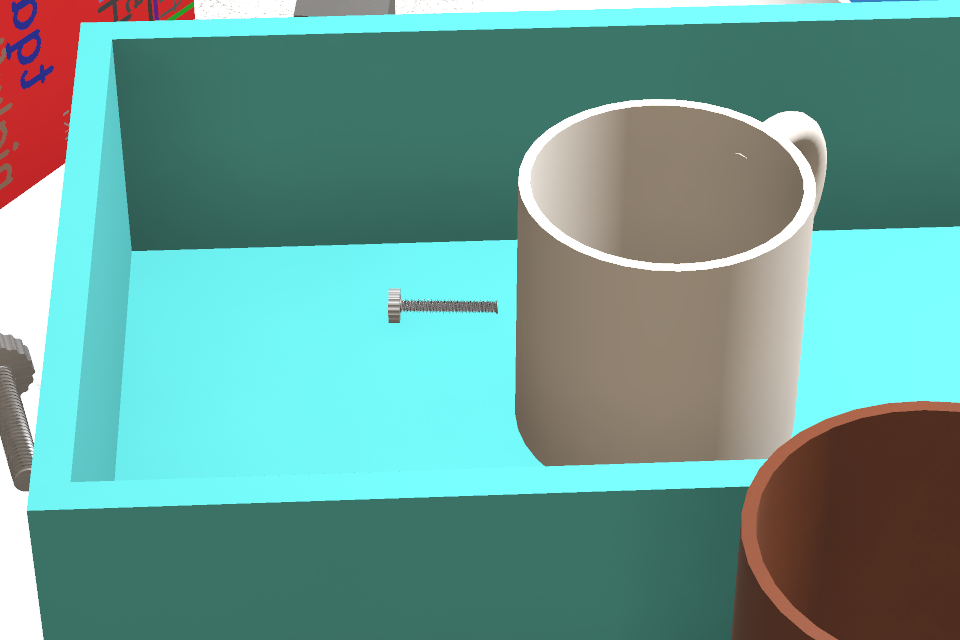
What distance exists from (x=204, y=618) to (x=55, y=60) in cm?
24.5

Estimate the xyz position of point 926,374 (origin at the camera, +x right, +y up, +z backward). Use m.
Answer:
(0.122, -0.015, -0.759)

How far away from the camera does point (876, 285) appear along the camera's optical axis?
2.592ft

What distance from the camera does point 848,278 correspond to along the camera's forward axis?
79.3 centimetres

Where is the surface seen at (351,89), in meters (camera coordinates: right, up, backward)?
(-0.036, 0.064, -0.772)

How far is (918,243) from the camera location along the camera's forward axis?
0.806 meters

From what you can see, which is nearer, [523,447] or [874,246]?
[523,447]

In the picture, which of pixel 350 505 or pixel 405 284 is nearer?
pixel 350 505

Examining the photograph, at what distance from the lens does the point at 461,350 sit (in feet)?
2.514

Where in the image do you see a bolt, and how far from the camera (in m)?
(434,306), 0.773 m

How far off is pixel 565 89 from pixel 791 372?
113 mm

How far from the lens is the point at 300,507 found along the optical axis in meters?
0.611

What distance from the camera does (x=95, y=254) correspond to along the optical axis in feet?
2.264

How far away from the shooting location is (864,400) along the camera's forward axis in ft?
2.460

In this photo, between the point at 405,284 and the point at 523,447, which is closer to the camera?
the point at 523,447

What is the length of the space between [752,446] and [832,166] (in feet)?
0.380

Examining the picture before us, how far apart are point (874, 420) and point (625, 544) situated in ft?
0.233

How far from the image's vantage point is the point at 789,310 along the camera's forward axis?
0.698 meters
